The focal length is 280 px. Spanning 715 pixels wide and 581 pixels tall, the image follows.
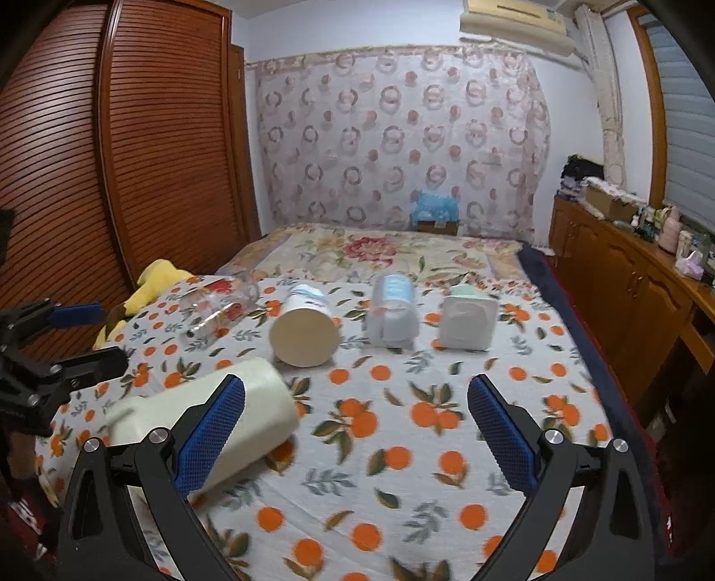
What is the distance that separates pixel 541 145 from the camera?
1.47 meters

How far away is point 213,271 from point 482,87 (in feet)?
7.07

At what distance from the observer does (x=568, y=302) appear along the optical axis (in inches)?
31.86

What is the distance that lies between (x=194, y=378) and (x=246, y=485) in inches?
5.97

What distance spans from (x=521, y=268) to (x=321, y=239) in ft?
3.24

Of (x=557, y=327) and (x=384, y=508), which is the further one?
(x=557, y=327)

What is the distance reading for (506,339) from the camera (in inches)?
11.75

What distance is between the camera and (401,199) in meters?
2.04

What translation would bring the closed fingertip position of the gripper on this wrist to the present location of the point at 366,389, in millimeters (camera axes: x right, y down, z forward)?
(9, 48, 126)

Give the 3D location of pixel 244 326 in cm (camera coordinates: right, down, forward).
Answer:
(-15.1, 3.4, 35.3)

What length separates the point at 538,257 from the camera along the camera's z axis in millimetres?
1147

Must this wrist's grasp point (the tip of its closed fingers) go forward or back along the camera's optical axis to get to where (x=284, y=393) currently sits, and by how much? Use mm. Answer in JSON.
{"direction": "forward", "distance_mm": 57}

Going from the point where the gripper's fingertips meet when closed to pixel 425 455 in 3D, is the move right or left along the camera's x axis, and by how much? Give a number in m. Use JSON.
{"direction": "right", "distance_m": 0.054}

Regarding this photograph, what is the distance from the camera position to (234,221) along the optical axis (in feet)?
4.27

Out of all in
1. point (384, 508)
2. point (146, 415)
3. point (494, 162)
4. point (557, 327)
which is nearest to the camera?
point (146, 415)

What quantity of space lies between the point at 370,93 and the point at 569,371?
2163 mm

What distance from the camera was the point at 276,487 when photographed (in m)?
0.17

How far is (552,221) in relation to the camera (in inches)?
69.70

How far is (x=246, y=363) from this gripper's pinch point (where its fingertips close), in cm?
10.9

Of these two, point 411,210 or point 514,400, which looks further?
point 411,210

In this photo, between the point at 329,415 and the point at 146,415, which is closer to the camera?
the point at 146,415

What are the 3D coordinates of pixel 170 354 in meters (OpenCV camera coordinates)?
(-0.248, 0.071, 0.302)

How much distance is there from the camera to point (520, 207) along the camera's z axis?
1.76m

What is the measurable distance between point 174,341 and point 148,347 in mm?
49

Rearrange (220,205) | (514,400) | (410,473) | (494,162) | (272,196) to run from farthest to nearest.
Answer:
1. (272,196)
2. (494,162)
3. (220,205)
4. (514,400)
5. (410,473)

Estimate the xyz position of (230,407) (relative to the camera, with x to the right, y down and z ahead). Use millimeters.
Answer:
(-50, 42, 95)

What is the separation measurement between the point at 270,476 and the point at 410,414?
0.430 feet
